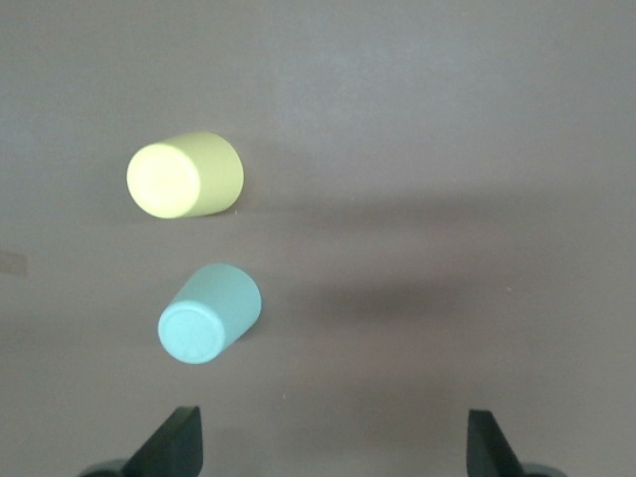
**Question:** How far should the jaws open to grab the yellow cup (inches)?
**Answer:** 2.5 inches.

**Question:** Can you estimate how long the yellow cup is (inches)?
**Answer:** 3.9 inches.

